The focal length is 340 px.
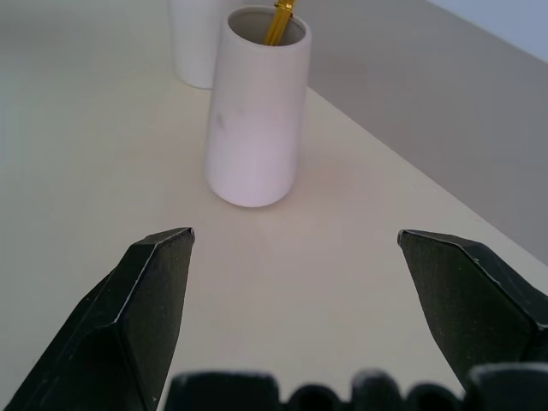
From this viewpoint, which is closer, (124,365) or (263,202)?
(124,365)

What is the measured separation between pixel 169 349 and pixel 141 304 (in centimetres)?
1.9

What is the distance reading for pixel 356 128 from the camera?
15.97 inches

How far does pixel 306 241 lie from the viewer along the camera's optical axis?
0.29 meters

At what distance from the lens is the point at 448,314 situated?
3.11 inches

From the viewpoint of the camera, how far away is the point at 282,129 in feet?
0.77

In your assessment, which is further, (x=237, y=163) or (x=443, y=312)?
(x=237, y=163)

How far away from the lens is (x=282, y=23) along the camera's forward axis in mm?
216

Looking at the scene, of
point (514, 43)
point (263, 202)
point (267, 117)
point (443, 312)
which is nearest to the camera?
point (443, 312)

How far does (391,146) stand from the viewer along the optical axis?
39.7 cm

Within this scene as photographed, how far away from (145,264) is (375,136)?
378 millimetres

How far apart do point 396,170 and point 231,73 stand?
0.24 metres

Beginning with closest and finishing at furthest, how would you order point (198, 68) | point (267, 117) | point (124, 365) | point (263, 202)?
point (124, 365) < point (267, 117) < point (263, 202) < point (198, 68)

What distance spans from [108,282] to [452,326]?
0.08 m

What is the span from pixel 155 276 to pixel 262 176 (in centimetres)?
19.5

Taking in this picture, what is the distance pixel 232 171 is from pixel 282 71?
0.291 feet

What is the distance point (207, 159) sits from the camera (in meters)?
0.28

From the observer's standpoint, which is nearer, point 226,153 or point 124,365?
point 124,365

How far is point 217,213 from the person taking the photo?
0.30m

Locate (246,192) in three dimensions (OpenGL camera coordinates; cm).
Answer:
(-1.9, 1.0, -27.4)

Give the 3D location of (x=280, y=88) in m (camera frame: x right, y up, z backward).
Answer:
(0.007, 0.072, -0.208)

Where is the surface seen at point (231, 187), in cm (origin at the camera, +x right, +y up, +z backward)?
(-3.1, 1.4, -27.3)

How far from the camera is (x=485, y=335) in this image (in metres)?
0.07
